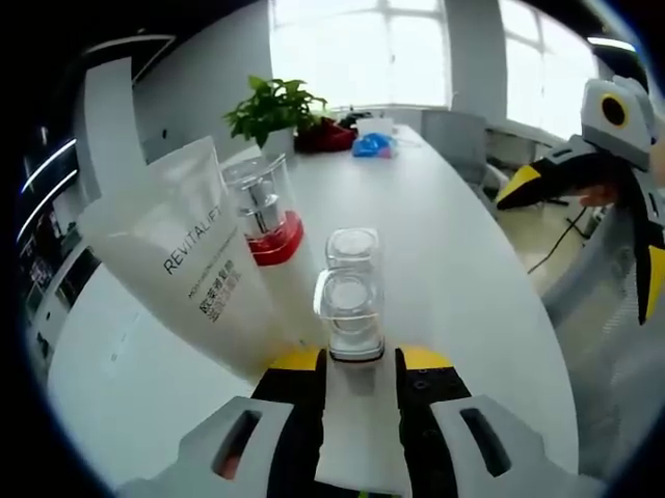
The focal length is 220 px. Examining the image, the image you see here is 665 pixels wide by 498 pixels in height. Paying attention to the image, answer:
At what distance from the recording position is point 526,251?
127.5 centimetres

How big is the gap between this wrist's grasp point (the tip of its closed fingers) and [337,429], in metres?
0.087

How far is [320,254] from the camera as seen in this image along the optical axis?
30.2cm

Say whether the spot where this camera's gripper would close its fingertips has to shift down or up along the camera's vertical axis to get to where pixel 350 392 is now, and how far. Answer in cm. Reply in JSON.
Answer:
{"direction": "down", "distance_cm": 6.4}

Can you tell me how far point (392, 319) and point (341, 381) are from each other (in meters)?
0.080

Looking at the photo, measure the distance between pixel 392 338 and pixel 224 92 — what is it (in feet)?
8.725

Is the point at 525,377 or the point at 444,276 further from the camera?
the point at 444,276

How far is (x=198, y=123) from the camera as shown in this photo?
5.621 ft

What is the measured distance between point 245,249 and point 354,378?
14.4 centimetres

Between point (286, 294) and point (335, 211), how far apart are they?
30.0 centimetres

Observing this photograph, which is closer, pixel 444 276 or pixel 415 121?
pixel 444 276

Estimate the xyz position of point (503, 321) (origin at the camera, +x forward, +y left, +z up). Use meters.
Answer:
(0.189, -0.160, -0.070)

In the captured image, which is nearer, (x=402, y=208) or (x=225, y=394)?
(x=225, y=394)

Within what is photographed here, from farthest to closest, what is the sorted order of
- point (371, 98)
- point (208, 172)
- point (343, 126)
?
point (371, 98), point (343, 126), point (208, 172)

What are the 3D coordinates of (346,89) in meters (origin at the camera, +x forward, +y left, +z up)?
(1.641, 0.072, 1.566)

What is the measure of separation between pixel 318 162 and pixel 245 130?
0.312m

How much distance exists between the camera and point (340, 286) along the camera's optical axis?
3.59 inches

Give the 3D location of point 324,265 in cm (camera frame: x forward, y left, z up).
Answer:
(28.2, 3.8, -1.2)

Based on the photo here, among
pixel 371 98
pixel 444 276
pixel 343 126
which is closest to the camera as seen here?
pixel 444 276

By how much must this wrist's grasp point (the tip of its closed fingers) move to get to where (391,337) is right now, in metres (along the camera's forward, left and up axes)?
(0.072, -0.038, -0.027)

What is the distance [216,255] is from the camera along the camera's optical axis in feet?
0.210

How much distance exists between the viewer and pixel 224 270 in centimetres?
6.7

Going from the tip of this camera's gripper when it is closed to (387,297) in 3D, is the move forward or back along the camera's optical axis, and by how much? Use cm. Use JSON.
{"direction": "forward", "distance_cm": 11.0}

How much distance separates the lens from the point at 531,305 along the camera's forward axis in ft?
0.640

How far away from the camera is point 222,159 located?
2.050 metres

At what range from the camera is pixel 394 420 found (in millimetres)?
135

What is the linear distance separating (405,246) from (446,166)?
1.380ft
